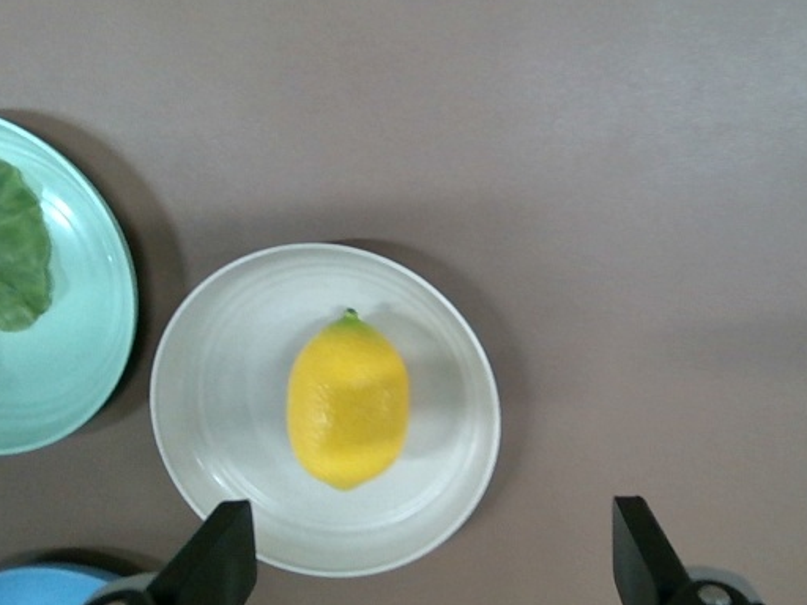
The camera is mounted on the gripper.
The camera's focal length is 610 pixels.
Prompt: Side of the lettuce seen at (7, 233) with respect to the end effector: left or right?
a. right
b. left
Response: b

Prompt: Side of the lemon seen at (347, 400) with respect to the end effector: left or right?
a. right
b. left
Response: b

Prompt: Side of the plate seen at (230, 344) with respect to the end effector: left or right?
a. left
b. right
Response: a

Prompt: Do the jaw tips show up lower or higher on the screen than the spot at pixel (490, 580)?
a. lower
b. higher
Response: b

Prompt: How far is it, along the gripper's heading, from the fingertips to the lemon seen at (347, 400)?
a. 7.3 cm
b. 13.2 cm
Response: b

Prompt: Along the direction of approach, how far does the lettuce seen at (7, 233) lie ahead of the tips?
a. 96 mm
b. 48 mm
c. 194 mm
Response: c

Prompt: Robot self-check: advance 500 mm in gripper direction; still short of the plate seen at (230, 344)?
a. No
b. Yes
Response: a

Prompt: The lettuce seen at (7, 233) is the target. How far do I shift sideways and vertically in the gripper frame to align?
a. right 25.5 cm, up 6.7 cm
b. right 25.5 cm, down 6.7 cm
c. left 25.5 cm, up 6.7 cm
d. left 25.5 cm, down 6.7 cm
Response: c

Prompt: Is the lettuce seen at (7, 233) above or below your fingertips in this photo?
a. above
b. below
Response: a

